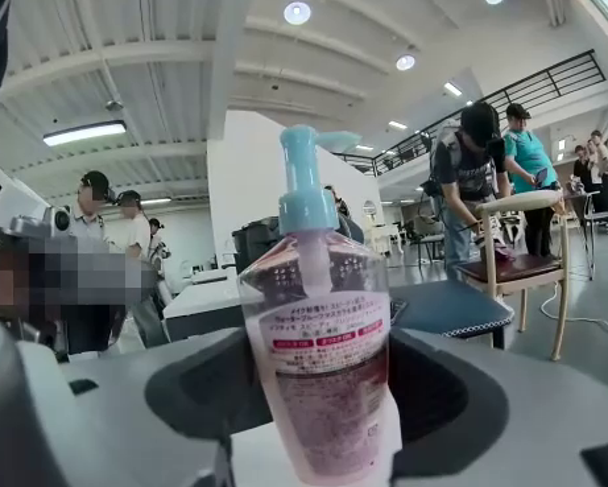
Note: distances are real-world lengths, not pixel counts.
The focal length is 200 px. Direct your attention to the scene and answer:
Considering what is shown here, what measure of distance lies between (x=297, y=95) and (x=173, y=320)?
7343 millimetres

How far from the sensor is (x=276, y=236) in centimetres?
243.9

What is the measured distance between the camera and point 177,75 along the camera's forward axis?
1507mm

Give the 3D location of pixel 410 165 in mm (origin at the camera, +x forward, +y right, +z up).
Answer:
(5439, 3335, 2438)

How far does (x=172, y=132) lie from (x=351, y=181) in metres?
3.784

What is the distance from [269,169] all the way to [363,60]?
4.874 m

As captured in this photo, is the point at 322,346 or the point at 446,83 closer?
the point at 322,346

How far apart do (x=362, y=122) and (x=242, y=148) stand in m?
5.956

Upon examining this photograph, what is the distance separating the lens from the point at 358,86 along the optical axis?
5620mm

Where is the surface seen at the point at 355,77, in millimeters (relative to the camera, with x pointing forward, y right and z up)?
(5217, 1632, 5514)

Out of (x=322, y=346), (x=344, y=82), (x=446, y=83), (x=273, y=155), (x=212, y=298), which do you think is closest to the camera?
(x=322, y=346)

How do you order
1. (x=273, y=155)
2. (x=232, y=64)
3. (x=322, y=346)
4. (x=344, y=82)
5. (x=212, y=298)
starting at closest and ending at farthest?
(x=322, y=346) → (x=212, y=298) → (x=232, y=64) → (x=273, y=155) → (x=344, y=82)

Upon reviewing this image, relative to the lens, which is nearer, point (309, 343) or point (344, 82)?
point (309, 343)

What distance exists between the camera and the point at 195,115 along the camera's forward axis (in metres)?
2.226

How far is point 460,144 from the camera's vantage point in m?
0.811

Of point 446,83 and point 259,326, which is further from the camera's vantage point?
point 446,83

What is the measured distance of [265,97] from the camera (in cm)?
560.7

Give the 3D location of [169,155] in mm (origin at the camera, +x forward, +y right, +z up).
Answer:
(2719, -2189, 1392)

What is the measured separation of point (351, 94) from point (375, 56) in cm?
160.3

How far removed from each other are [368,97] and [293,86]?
287.5 cm

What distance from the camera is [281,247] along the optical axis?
0.080 m

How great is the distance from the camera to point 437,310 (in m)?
0.420

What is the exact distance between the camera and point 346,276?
0.072m
